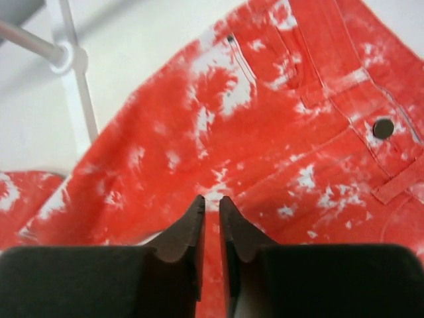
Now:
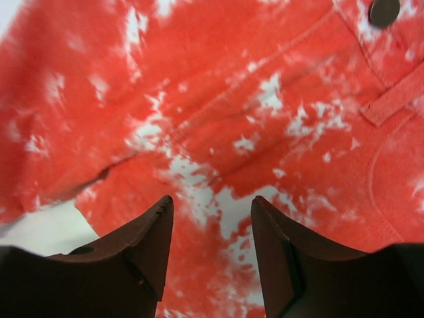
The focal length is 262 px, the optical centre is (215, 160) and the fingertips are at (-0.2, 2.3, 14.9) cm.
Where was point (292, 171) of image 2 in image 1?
[322, 233]
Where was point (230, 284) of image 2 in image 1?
out of view
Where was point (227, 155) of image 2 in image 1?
[272, 218]
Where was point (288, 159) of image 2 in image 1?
[319, 224]
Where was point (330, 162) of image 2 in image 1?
[351, 228]
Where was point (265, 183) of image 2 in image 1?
[302, 241]
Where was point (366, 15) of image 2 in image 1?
[371, 131]
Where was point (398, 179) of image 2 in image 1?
[403, 244]
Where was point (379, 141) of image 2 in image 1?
[386, 215]
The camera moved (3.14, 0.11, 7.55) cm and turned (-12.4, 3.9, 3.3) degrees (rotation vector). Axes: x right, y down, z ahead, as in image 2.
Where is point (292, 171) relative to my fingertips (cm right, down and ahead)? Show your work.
In image 1: (322, 233)
Lens distortion: small
Corrected for the turn = (322, 233) rotated by (12.4, -3.9, -3.3) degrees = (301, 168)
Shift in x = 301 - 292 = 9 px, too small to triangulate
Estimated depth ~ 17.5 cm
Right of the camera = (x - centre x) * depth / focal length = (292 - 215) * 17.5 / 262 = 5.1 cm
Down from the camera = (y - centre y) * depth / focal length = (171 - 160) * 17.5 / 262 = 0.7 cm
Offset = (right, down, depth) - fingertips = (5.1, 0.7, 17.5) - (-0.2, 2.3, 14.9) = (5.3, -1.6, 2.6) cm
If I closed now, would that point be between the fingertips? no
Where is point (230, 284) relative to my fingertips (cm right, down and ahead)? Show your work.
In image 1: out of view, so can't triangulate
Estimated depth ~ 19.5 cm
Right of the camera = (x - centre x) * depth / focal length = (230 - 215) * 19.5 / 262 = 1.1 cm
Down from the camera = (y - centre y) * depth / focal length = (284 - 160) * 19.5 / 262 = 9.2 cm
Offset = (right, down, depth) - fingertips = (1.1, 9.2, 19.5) - (-0.2, 2.3, 14.9) = (1.3, 6.9, 4.6) cm
If I closed now, would that point be between the fingertips? no
